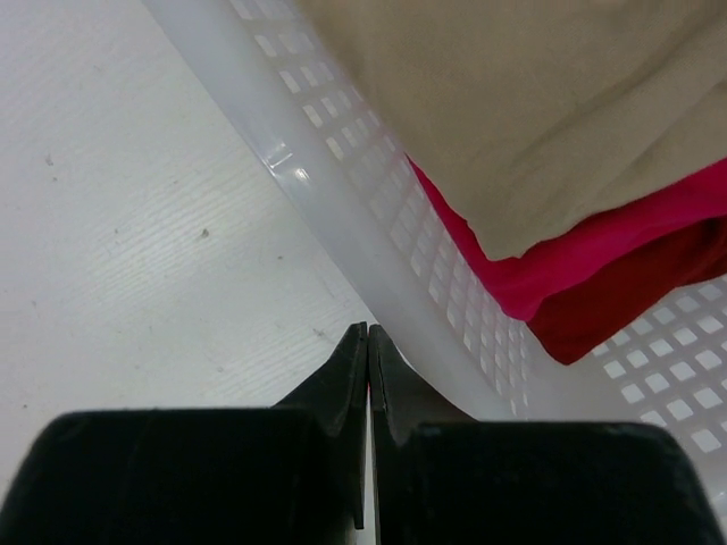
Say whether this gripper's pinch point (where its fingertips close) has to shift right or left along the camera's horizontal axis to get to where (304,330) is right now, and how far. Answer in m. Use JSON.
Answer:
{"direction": "left", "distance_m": 0.037}

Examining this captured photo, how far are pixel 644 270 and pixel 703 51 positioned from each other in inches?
3.38

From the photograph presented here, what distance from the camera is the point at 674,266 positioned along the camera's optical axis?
18.1 cm

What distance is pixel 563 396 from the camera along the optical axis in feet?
0.603

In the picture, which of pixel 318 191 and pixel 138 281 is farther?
pixel 138 281

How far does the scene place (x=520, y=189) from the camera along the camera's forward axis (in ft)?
0.457

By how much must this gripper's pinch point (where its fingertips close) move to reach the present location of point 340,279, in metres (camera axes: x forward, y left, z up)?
(0.089, 0.016, 0.018)

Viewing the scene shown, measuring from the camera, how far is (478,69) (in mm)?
129

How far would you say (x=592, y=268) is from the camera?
16.4cm

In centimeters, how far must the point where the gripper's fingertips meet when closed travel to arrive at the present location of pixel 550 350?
9.4

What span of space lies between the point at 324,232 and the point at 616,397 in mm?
146

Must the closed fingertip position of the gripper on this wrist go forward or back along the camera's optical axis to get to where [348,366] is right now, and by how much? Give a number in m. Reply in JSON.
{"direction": "back", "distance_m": 0.046}

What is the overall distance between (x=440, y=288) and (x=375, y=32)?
0.079 meters

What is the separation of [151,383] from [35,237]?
0.103 m

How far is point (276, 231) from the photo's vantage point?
0.752 ft

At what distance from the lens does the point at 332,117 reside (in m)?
0.125

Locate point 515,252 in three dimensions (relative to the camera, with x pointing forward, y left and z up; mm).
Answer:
(155, -49, 9)

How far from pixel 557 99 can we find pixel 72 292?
0.851ft

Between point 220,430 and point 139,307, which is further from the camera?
point 139,307

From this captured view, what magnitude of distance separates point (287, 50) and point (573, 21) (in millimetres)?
80

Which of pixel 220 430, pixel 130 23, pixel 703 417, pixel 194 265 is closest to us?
pixel 220 430

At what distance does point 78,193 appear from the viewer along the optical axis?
0.742 feet

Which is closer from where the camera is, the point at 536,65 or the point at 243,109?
the point at 243,109

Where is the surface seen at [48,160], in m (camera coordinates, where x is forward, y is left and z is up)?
(0.220, 0.162, 0.059)

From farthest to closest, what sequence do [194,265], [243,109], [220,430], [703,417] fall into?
[194,265]
[703,417]
[243,109]
[220,430]

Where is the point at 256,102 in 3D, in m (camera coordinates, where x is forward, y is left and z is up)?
(0.106, 0.028, 0.042)

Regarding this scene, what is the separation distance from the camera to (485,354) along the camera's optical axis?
0.495 ft
